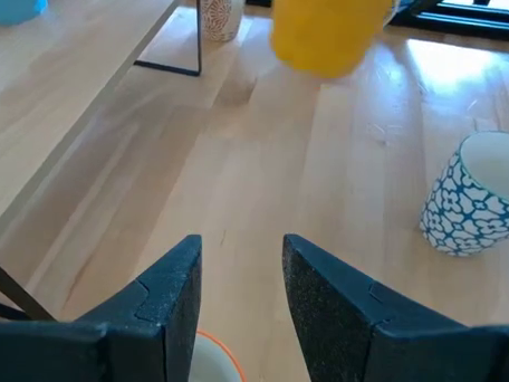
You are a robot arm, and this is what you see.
- Would a rule saying the gripper must be to the right of the blue mug near <9, 1>, in the camera's view, be satisfied?
- Yes
- If this photo were rotated 90 degrees clockwise, would the blue-patterned cream mug near <500, 171> be above or below the blue mug near <9, 1>?
- Below
- Which is safer from a crop that removes the top part of the photo, the blue mug near <9, 1> or the blue-patterned cream mug near <500, 171>?
- The blue-patterned cream mug
